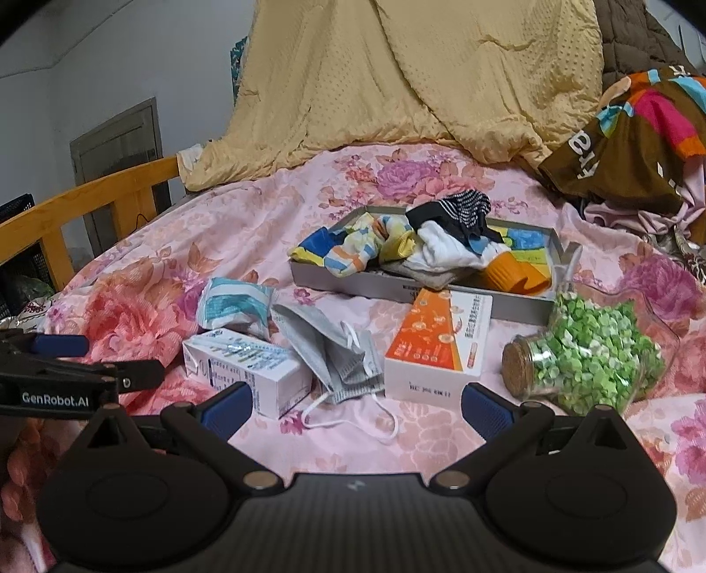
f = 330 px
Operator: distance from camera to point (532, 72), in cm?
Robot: 63.1cm.
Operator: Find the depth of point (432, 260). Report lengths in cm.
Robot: 32.9cm.
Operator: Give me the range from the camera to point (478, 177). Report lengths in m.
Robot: 0.623m.
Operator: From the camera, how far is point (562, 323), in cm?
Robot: 24.4cm.
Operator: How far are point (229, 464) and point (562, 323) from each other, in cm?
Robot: 27.6cm.
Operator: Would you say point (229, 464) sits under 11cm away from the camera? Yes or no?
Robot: Yes.
